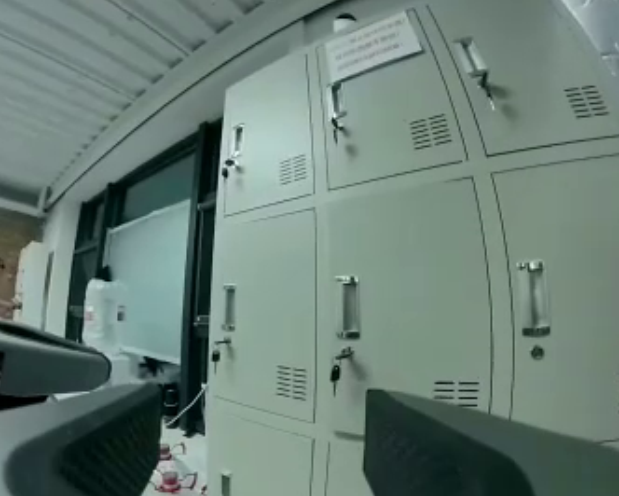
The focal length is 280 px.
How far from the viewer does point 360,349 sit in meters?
0.465

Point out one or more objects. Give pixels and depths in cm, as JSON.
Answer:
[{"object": "lockers", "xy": [440, 265], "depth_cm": 43.5}]

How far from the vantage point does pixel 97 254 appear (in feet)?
8.300

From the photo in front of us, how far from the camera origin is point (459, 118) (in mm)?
459

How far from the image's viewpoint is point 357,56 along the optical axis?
58.0cm

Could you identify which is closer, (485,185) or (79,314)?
(485,185)

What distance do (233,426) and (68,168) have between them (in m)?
3.953

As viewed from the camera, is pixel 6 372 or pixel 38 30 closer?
pixel 6 372

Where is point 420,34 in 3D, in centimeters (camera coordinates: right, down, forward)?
(25.3, -45.2, 51.6)

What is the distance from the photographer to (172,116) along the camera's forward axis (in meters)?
1.891

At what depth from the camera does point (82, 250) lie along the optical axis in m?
2.844

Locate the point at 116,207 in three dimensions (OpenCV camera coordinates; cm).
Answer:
(-219.4, -47.9, 273.5)

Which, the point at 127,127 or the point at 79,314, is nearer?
the point at 127,127

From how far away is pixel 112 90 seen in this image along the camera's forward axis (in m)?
1.776

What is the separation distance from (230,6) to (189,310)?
1897 millimetres

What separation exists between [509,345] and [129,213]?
319.2 cm

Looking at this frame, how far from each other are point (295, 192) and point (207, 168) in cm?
155.9

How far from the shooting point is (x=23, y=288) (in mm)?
2459
